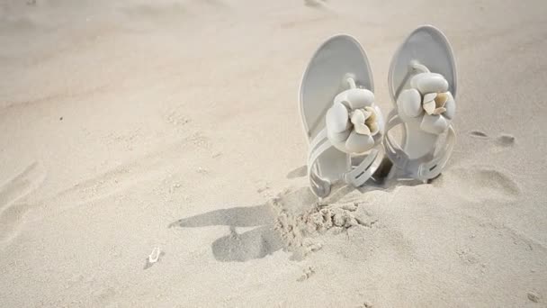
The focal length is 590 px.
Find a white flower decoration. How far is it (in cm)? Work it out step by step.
Pixel: (354, 122)
Edges: (354, 88), (354, 152)
Span in pixels = 152 - 88 = 64 px
True span ~ 7.4 cm
Depth = focal length * true span / span in pixels = 590 * 7.4 / 64 = 68.2 cm
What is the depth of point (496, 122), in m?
0.922
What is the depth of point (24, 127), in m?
0.975
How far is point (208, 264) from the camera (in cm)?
71.9
